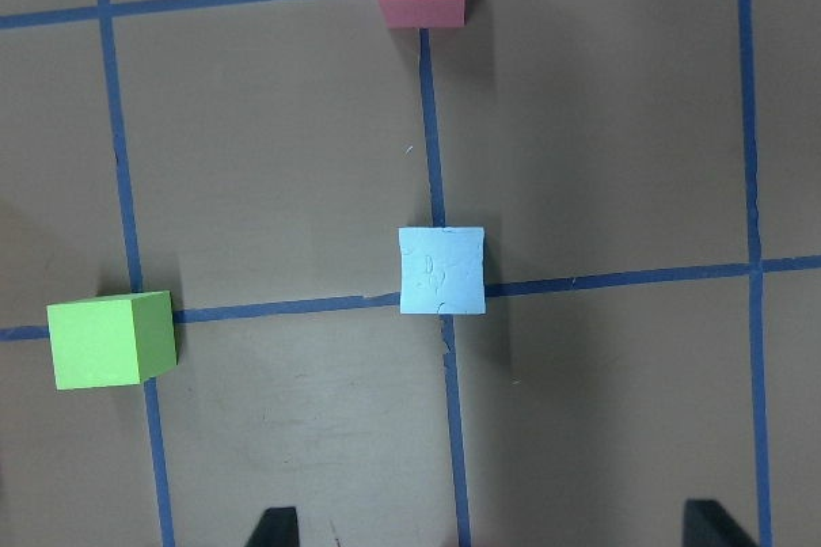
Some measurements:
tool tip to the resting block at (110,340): 14.5 in
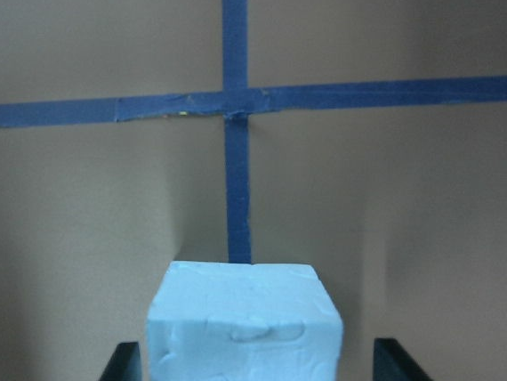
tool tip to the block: 1.7 in
